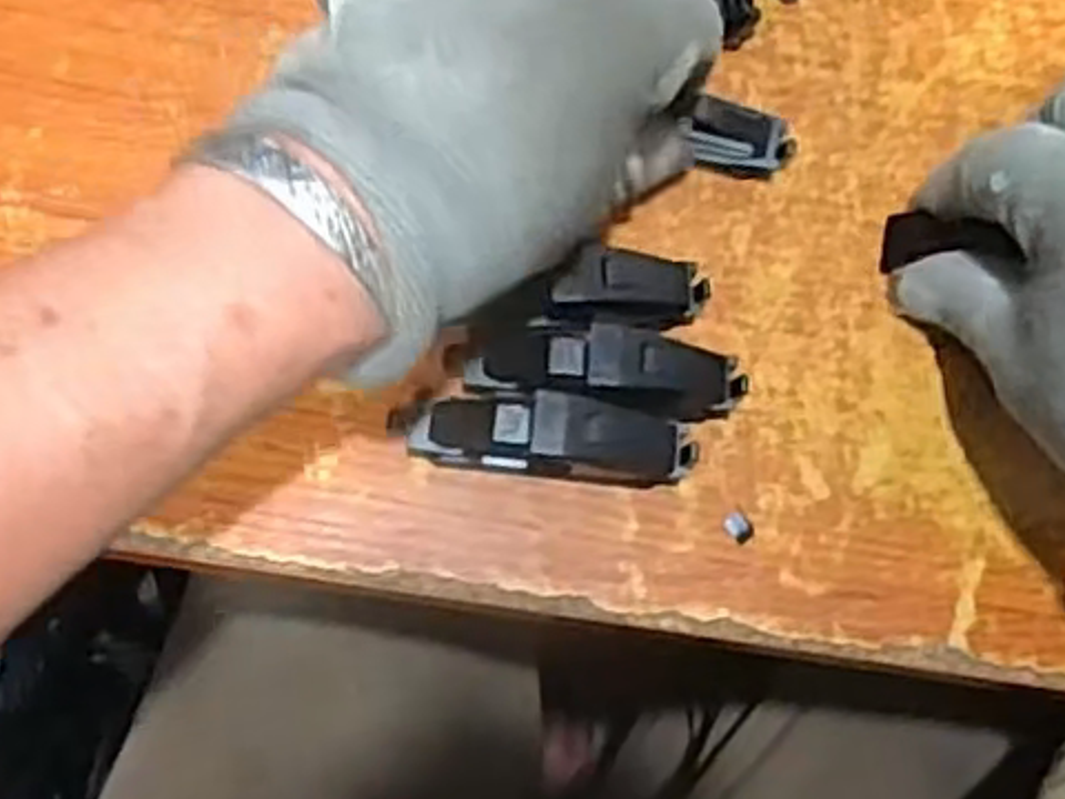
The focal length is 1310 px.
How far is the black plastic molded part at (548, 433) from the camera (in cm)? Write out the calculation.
Endpoints: (401, 419), (694, 450)
True size ≈ 8.0 cm
Size in pixels = √((694 - 401)² + (450 - 419)²) = 295 px
Depth = focal length × true size / size in pixels = 1310 × 8.0 / 295 = 35.5 cm
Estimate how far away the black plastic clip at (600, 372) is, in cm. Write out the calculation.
Endpoints: (458, 354), (744, 395)
True size ≈ 7.9 cm
Size in pixels = √((744 - 458)² + (395 - 354)²) = 289 px
Depth = focal length × true size / size in pixels = 1310 × 7.9 / 289 = 35.8 cm
